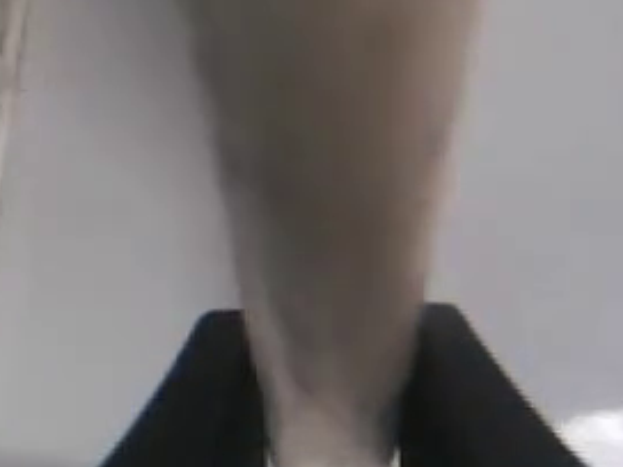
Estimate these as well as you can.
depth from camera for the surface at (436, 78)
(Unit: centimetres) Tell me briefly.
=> The distance between the lens and the surface at (436, 78) is 12.5 centimetres.
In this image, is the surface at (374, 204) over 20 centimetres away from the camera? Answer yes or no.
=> no
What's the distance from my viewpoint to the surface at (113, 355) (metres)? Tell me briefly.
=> The surface at (113, 355) lies at roughly 0.154 metres from the camera.
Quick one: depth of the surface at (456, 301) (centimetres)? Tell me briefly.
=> The distance between the lens and the surface at (456, 301) is 14.4 centimetres.
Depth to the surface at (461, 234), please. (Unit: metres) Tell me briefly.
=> The range from the camera to the surface at (461, 234) is 0.139 metres.
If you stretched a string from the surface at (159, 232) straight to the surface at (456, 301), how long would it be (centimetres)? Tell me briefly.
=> distance from the surface at (159, 232) to the surface at (456, 301) is roughly 3.8 centimetres
